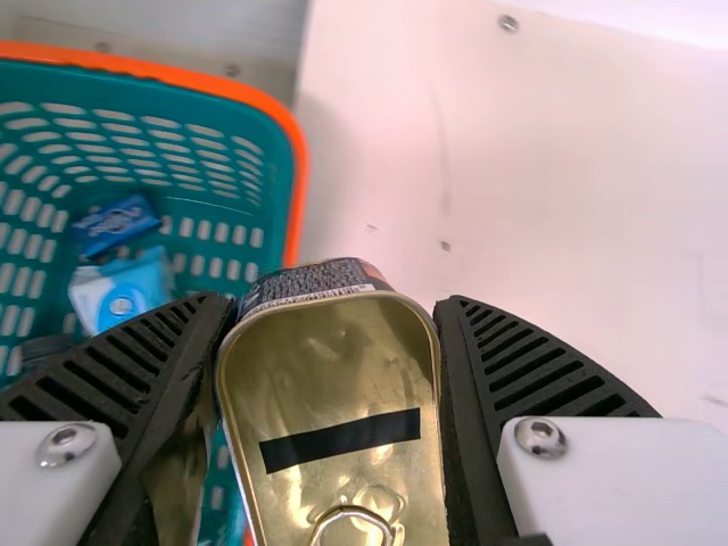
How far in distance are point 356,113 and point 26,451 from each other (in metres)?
0.326

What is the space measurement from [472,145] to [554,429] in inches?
12.74

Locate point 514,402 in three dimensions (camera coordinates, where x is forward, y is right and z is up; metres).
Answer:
(0.083, 0.028, -0.026)

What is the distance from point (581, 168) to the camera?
1.219 feet

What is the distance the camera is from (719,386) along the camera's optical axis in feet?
1.176

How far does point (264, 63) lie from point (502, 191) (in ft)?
0.931

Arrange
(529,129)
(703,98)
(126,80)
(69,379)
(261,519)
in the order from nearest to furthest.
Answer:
(69,379) → (261,519) → (126,80) → (529,129) → (703,98)

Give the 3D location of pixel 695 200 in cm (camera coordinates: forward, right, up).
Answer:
(38.2, 28.9, 5.7)

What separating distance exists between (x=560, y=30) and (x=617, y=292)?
0.772ft

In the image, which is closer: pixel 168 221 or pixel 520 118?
pixel 520 118

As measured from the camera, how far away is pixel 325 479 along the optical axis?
109mm

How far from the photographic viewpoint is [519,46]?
381 millimetres

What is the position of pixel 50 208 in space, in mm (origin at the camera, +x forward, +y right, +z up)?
(403, -287, 52)

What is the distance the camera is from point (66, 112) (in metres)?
0.324

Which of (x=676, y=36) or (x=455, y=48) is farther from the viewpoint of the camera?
(x=676, y=36)

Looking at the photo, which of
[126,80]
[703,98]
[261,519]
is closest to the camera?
[261,519]

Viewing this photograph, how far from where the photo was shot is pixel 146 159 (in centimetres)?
38.9

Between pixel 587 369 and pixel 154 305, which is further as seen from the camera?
pixel 154 305

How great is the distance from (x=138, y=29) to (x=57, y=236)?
0.726 feet

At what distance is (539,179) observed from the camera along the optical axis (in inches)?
14.34

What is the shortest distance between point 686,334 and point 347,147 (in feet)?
1.037

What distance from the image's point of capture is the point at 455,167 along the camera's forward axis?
0.355m

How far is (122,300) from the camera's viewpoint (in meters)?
0.384
